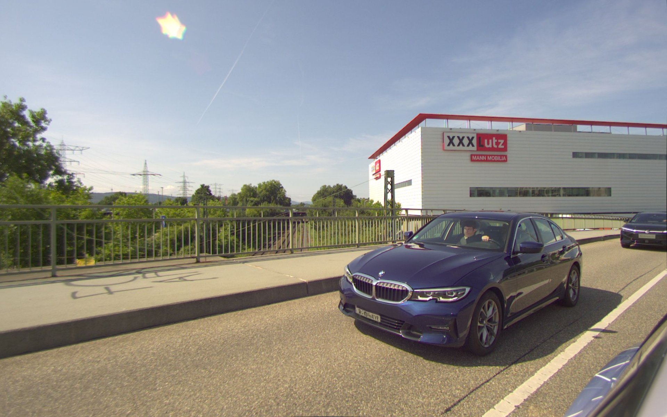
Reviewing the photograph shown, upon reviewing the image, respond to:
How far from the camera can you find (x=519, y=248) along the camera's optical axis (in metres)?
4.31

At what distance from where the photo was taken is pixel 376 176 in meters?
15.2

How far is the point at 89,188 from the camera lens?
145 ft

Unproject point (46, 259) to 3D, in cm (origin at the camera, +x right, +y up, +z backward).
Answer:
(-1569, -295, -1913)

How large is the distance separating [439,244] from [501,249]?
2.57ft

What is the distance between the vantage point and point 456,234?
19.5 ft

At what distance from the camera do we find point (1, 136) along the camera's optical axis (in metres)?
30.0

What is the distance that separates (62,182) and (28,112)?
793 centimetres

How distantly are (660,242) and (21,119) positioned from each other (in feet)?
146

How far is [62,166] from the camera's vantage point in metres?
37.2

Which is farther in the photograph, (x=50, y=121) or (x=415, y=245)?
(x=50, y=121)

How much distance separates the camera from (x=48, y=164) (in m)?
35.2

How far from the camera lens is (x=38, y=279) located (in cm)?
576

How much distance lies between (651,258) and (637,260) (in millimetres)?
1140

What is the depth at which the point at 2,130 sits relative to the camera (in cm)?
2886

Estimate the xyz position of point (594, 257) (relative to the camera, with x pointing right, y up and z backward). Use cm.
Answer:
(831, -159, -1080)

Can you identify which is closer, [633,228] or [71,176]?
[633,228]

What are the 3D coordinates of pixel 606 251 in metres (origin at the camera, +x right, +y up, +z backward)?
(10.15, -1.65, -12.61)

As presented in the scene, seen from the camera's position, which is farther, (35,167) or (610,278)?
(35,167)

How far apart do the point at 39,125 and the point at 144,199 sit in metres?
32.7

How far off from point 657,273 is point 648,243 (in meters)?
7.71

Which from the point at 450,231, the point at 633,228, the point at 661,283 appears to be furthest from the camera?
the point at 633,228

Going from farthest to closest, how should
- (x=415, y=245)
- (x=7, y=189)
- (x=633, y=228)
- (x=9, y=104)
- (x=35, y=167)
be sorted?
1. (x=35, y=167)
2. (x=9, y=104)
3. (x=7, y=189)
4. (x=633, y=228)
5. (x=415, y=245)
